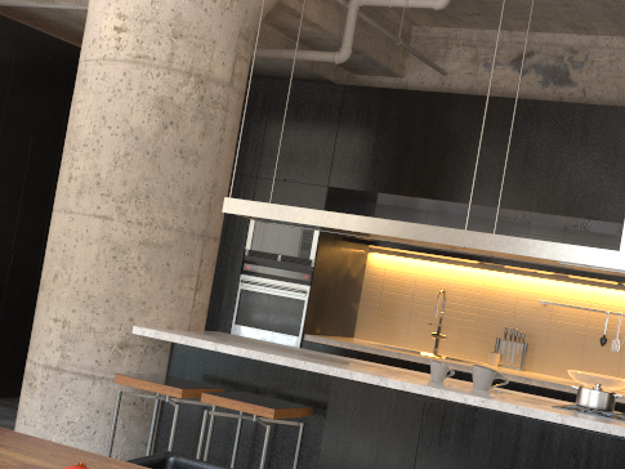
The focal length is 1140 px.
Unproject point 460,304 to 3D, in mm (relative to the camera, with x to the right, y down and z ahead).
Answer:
(1268, 602, 9783)

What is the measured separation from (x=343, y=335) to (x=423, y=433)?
4144mm

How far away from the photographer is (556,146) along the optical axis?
8535 mm

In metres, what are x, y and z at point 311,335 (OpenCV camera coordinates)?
(-0.01, 0.82, 9.28)

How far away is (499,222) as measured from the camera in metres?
9.71

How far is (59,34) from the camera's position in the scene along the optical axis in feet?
33.1

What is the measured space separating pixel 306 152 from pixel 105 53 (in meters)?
2.79

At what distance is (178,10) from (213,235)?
1.40 m

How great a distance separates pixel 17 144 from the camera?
363 inches

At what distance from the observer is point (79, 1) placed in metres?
7.92

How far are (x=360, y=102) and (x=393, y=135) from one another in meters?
0.42

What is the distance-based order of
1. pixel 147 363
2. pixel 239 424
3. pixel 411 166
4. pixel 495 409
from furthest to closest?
pixel 411 166 → pixel 147 363 → pixel 239 424 → pixel 495 409

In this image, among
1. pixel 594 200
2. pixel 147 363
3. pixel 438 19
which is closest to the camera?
pixel 147 363

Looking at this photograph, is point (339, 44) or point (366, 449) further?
point (339, 44)

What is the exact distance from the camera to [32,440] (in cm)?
350

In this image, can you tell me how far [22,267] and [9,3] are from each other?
216 cm

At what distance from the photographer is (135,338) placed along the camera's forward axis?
270 inches

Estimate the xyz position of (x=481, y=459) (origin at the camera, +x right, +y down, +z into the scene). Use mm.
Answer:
(844, 1125, 5700)

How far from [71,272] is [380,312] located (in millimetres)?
3830

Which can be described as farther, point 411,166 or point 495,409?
point 411,166

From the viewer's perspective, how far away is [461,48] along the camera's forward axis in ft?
33.0

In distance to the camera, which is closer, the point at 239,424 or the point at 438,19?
the point at 239,424

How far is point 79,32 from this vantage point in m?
9.87
